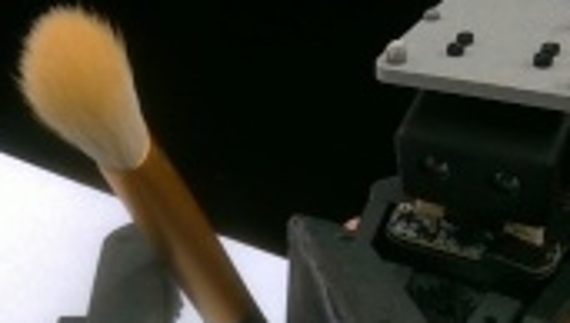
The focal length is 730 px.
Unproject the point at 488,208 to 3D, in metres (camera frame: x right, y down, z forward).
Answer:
(0.058, 0.014, 0.224)

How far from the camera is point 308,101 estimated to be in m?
1.049

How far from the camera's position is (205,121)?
3.648 ft

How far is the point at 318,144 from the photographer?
1.061 meters

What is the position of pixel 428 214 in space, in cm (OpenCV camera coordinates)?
(4.4, 1.7, 23.7)

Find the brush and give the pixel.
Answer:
(188, 224)

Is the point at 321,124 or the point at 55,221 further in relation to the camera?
the point at 321,124

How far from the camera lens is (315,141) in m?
1.059

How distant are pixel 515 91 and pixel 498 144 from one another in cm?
1.6

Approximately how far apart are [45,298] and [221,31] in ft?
2.325

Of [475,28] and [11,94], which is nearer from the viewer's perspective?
[475,28]

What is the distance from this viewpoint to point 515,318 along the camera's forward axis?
0.203 meters

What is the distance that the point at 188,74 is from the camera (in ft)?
3.609

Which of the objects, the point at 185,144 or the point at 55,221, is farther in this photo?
the point at 185,144

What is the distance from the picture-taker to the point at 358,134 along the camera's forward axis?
103.8cm

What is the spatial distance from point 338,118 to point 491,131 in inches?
32.62

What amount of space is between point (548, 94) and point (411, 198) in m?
0.059

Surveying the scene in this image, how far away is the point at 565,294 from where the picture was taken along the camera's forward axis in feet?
0.678
